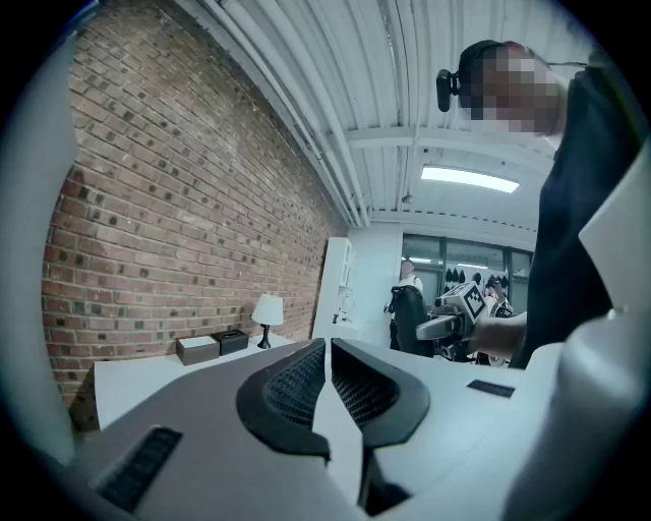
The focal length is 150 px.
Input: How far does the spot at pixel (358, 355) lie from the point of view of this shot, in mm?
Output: 81
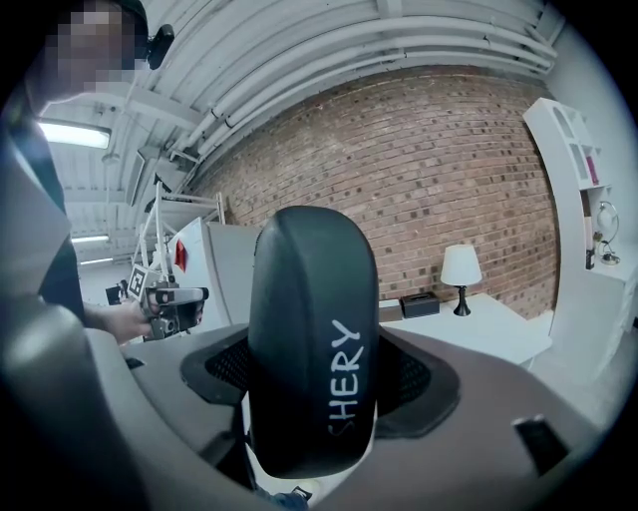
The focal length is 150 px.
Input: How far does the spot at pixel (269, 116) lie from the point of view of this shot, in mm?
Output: 1137
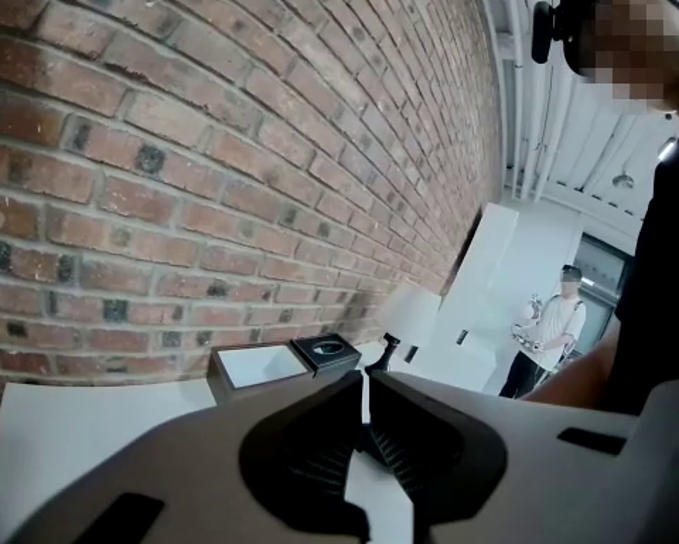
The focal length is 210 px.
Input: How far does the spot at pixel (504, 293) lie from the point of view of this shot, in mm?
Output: 2099
